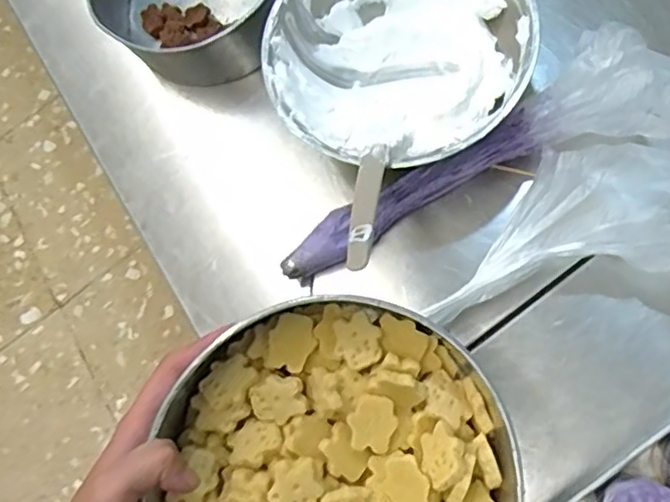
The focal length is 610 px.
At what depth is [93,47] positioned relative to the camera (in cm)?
67.9

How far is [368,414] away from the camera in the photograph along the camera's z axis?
38.0 centimetres

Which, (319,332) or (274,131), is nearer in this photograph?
(319,332)

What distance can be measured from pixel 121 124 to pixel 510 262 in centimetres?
41.6

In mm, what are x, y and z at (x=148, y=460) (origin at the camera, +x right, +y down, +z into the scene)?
(-92, 103, 330)

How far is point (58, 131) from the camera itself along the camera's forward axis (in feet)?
5.099

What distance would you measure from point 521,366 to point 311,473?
208 mm

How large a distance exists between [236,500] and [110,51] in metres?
0.506

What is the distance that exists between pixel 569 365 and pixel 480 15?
0.307m

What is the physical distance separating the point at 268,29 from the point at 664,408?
446mm

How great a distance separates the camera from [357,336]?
0.383m

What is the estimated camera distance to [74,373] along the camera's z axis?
1.395 m

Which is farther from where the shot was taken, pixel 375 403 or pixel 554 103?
pixel 554 103

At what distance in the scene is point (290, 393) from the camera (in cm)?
38.1

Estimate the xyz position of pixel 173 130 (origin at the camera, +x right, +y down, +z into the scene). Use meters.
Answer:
(-0.161, -0.122, 0.624)

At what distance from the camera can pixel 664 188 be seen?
427mm

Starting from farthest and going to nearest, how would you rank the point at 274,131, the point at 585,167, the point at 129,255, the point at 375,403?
1. the point at 129,255
2. the point at 274,131
3. the point at 585,167
4. the point at 375,403

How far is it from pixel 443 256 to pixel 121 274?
1.049 meters

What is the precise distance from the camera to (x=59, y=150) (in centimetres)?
154.6

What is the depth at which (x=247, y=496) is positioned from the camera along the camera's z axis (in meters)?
0.362

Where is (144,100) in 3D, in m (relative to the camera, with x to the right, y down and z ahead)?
(-0.197, -0.157, 0.643)

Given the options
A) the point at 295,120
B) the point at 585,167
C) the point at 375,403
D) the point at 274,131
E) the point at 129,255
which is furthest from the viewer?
the point at 129,255

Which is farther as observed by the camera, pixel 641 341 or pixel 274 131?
pixel 274 131
